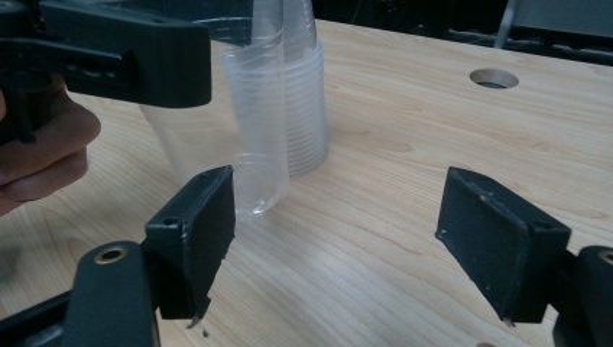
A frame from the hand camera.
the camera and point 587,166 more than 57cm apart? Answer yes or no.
no

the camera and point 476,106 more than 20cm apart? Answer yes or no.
yes

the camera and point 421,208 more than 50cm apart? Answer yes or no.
no

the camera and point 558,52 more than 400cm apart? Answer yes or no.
no

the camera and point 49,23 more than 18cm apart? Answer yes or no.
no

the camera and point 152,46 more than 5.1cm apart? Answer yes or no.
yes

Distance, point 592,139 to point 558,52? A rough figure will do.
Roughly 180cm in a straight line.

